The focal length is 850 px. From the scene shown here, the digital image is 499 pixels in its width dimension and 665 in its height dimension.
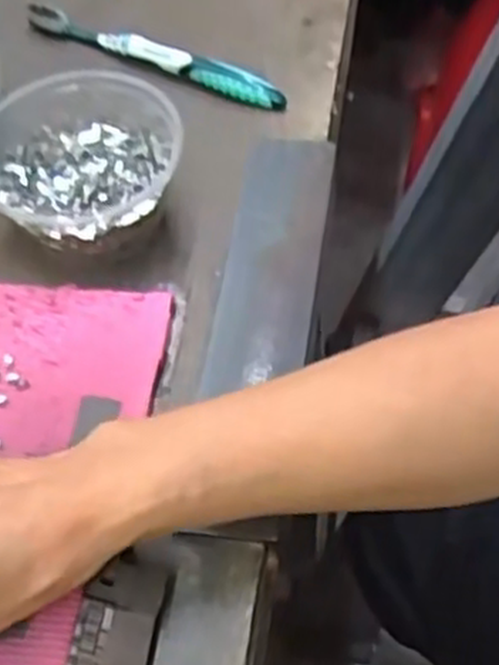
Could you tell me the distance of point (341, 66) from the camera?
22.75 inches

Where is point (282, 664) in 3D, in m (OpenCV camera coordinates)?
(0.040, 0.403, 0.985)

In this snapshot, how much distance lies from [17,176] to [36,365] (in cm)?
11.1

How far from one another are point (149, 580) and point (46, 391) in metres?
0.11

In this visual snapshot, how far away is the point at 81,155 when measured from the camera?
0.50m

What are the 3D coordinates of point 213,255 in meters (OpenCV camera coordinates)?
(-0.019, -0.039, 0.478)

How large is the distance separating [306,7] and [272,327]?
0.26 metres

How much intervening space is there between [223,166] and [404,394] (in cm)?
24.3

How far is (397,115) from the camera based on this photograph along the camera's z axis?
1.54 m

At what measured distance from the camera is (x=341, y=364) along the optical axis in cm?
34.2

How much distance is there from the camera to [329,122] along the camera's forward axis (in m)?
0.54

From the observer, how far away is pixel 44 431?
40.1 cm

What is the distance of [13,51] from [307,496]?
16.13 inches

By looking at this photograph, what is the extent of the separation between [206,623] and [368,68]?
4.360 feet

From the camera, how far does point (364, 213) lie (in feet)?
4.48

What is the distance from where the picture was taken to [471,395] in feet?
1.04

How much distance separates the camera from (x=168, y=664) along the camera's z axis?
34.1 cm

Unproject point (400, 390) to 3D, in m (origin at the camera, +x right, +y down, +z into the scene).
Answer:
(0.057, 0.023, 0.325)
